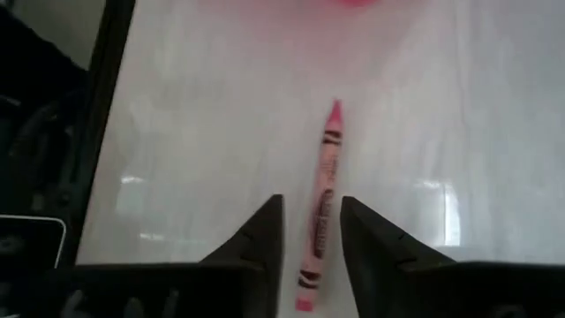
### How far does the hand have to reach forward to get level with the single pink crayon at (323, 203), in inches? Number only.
0.8

